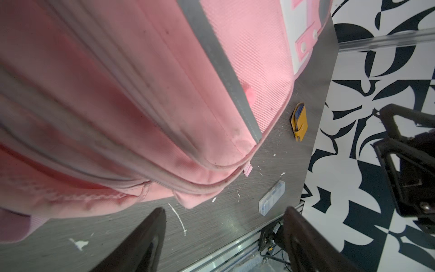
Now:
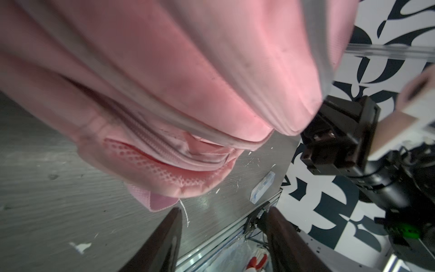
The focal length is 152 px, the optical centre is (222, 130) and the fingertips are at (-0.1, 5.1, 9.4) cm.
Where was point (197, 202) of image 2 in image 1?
[191, 210]
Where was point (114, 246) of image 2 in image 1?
[109, 247]
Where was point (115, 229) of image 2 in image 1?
[109, 230]
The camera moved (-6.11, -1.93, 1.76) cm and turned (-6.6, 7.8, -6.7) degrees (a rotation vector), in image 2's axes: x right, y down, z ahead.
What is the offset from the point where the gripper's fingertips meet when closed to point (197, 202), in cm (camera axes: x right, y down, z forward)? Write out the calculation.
Same point in image 1: (191, 210)
Lens distortion: small
With the camera's turn undone = (191, 210) rotated by (6.6, -7.8, 6.7) degrees = (163, 186)
Disparity in x = 163 - 197 = -34 px
Pixels from centre = 163 - 222 = -59 px
Depth = (focal length × move right - pixels from centre × move ahead) / disparity = (152 × (-6.11) - (-59) × 1.76) / (-34) = (-928.72 - (-103.84)) / (-34) = -824.88 / (-34) = 24.3 cm
Right of the camera ≈ -4.0 cm
Down from the camera ≈ 10.9 cm
Offset = (right, down, depth) - fingertips = (-4.0, 10.9, 24.3) - (-0.1, 5.1, 9.4) = (-3.9, 5.8, 14.9) cm
Would the fingertips close on that exact spot? no
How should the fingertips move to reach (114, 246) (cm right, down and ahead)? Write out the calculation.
Same point in image 1: (109, 247)
Lens distortion: small
With the camera's turn undone = (109, 247) rotated by (6.6, -7.8, 6.7) degrees = (71, 218)
Disparity in x = 71 - 114 = -43 px
Pixels from centre = 71 - 222 = -151 px
Depth = (focal length × move right - pixels from centre × move ahead) / disparity = (152 × (-6.11) - (-151) × 1.76) / (-43) = (-928.72 - (-265.76)) / (-43) = -662.96 / (-43) = 15.4 cm
Right of the camera ≈ -11.0 cm
Down from the camera ≈ 11.0 cm
Offset = (right, down, depth) - fingertips = (-11.0, 11.0, 15.4) - (-0.1, 5.1, 9.4) = (-10.9, 5.9, 6.0) cm
Would the fingertips close on that exact spot? no
